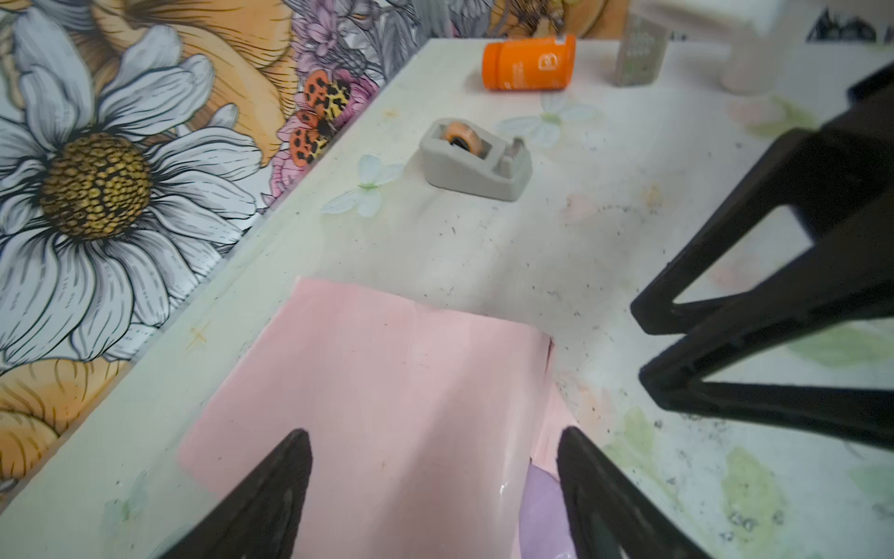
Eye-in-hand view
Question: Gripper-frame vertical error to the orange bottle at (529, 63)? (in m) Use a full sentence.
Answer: In the end effector's frame, the vertical correction needed to align with the orange bottle at (529, 63) is 0.126 m up.

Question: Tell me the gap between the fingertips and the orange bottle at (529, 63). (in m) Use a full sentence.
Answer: The orange bottle at (529, 63) sits 0.426 m from the gripper's fingertips.

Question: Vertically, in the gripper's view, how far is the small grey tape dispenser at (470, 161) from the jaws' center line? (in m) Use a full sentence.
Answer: The up/down move of the end effector in its own frame that lines it up with the small grey tape dispenser at (470, 161) is 0.034 m up.

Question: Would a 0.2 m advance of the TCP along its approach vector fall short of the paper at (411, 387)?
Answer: No.

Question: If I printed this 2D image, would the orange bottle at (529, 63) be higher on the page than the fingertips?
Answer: Yes.

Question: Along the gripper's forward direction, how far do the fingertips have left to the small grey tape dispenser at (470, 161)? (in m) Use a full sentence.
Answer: Looking down the gripper's axis, the fingertips are behind the small grey tape dispenser at (470, 161) by 0.277 m.

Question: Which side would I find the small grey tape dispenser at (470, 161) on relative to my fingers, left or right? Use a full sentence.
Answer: To line up with the small grey tape dispenser at (470, 161), the gripper must shift right.

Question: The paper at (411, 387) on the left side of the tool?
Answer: Yes.

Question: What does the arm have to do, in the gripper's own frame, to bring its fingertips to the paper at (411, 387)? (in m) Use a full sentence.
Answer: Using the gripper's own axes, the move from the fingertips to the paper at (411, 387) is 0.013 m left, 0.051 m down and 0.073 m forward.

